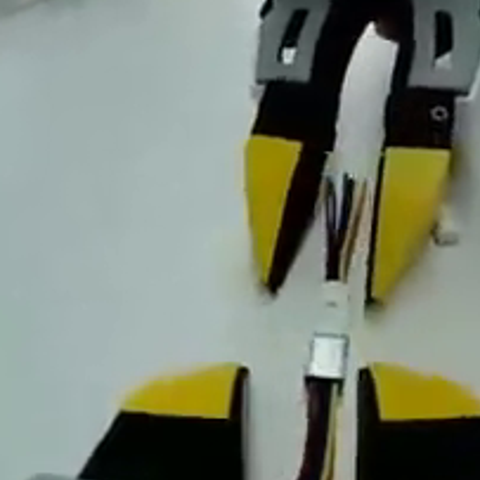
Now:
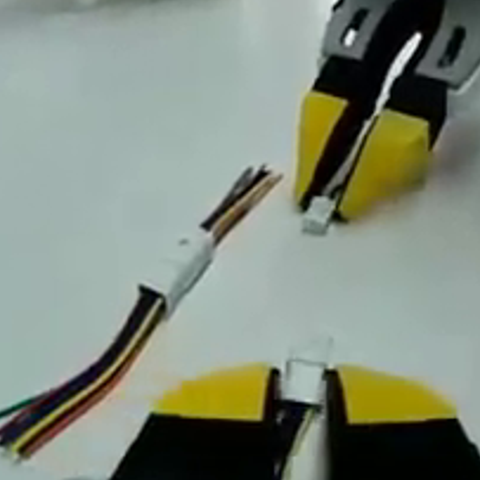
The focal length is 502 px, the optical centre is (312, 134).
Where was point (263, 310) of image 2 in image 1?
[436, 356]
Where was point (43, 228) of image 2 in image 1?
[127, 317]
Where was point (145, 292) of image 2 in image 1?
[308, 377]
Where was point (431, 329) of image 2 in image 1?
out of view
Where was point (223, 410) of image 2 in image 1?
on the gripper
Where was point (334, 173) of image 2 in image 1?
moved
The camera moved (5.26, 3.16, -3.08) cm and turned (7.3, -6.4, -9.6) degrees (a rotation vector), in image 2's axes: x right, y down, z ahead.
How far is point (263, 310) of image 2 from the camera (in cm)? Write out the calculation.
In image 1: (436, 356)
Lens distortion: too large to triangulate
Depth by eye: about 14.9 cm
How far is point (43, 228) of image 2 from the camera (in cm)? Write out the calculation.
In image 1: (127, 317)
Lens distortion: too large to triangulate
Depth by eye: about 17.7 cm
